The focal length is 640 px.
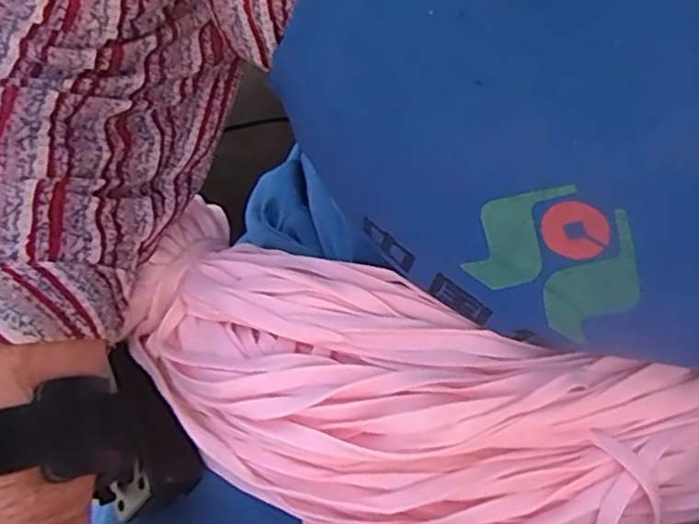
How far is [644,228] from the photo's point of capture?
208mm

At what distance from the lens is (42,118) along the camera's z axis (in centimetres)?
27.4

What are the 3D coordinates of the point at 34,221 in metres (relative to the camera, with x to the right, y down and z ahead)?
(-0.116, -0.017, 0.268)

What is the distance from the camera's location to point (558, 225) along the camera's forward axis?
22.7cm

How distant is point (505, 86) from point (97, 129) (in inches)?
7.21

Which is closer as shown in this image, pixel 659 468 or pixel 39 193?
pixel 659 468

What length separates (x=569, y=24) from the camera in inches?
6.75

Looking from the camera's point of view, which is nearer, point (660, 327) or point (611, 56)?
point (611, 56)

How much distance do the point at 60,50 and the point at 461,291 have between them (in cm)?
18.8

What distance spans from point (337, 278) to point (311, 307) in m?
0.018

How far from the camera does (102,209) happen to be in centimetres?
28.5

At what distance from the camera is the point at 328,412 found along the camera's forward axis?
264 millimetres

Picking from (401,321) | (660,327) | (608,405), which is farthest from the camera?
(401,321)

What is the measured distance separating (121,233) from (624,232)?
20.3cm

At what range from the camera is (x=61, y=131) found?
10.98 inches

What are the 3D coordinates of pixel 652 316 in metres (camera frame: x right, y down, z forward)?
(0.112, 0.021, 0.221)

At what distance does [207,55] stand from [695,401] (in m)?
0.264

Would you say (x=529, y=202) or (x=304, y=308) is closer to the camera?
(x=529, y=202)

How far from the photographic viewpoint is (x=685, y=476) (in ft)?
0.791

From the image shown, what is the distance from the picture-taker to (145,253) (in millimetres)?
306

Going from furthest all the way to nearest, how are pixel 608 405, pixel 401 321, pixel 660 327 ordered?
pixel 401 321 → pixel 608 405 → pixel 660 327

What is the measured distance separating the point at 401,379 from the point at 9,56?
199 millimetres

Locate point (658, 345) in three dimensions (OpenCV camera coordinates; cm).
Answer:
(11.7, 3.2, 22.8)
